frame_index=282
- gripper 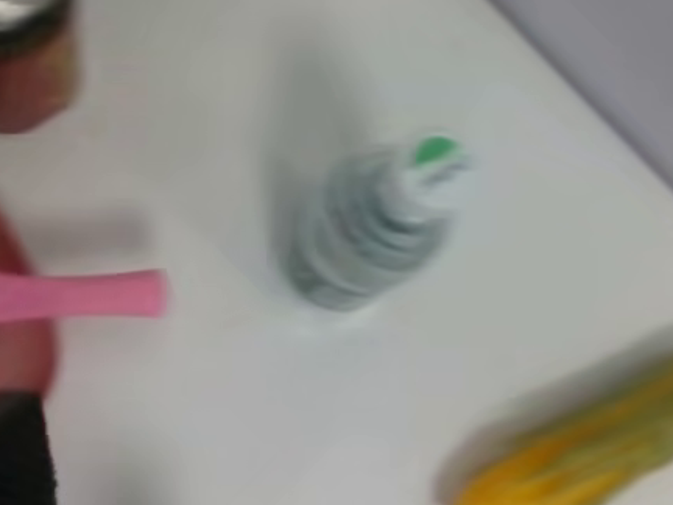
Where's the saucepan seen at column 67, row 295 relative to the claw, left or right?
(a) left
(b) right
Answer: a
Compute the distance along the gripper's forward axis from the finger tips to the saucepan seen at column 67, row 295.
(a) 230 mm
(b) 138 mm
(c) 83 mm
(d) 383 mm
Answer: a
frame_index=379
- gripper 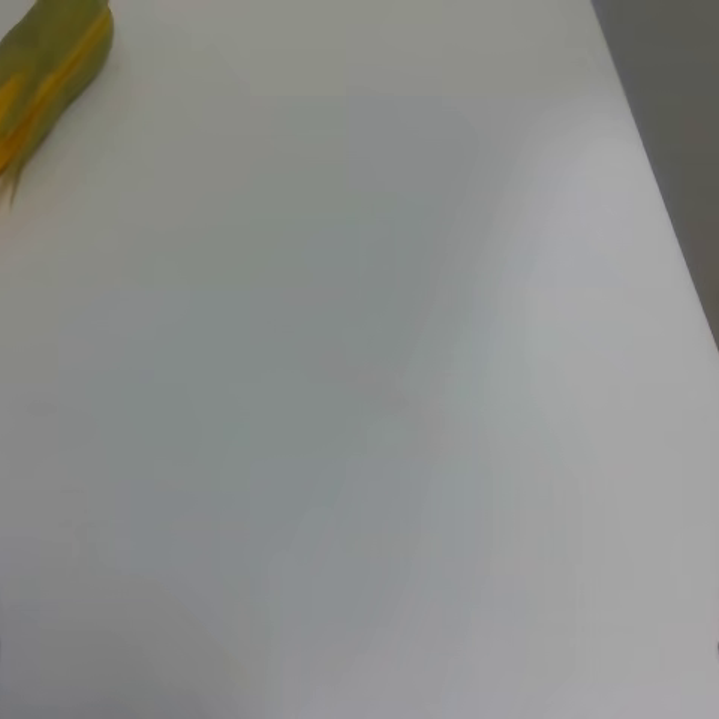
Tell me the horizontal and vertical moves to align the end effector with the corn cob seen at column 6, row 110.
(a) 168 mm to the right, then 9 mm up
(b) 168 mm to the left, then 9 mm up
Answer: b
